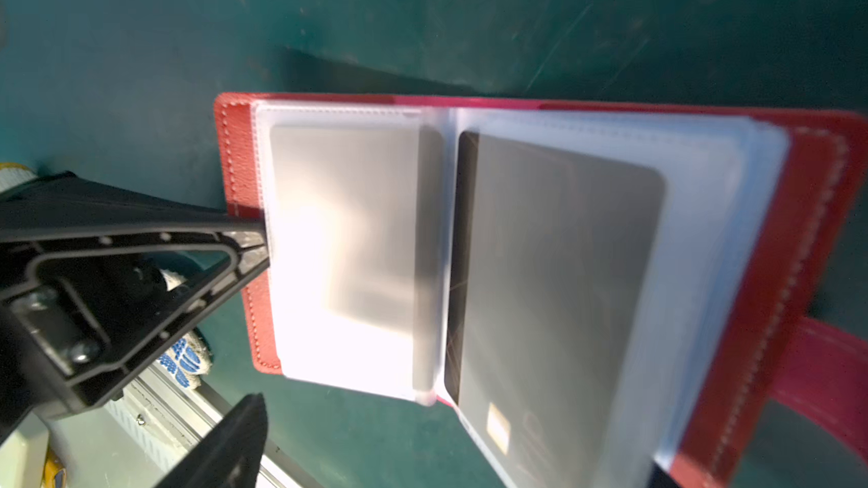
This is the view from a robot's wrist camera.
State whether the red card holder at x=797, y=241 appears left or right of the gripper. right
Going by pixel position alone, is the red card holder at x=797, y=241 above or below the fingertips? above
